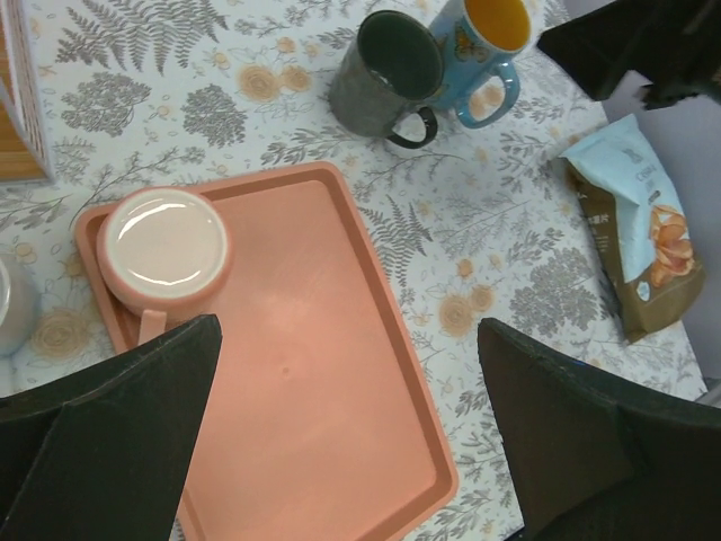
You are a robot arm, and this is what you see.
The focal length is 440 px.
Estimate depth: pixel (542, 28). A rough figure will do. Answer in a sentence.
It's 621 mm away.
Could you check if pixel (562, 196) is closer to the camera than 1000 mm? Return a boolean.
true
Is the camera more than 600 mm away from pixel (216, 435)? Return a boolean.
false
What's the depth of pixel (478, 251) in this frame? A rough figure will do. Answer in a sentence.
Its depth is about 506 mm.
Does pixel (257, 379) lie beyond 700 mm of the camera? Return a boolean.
false
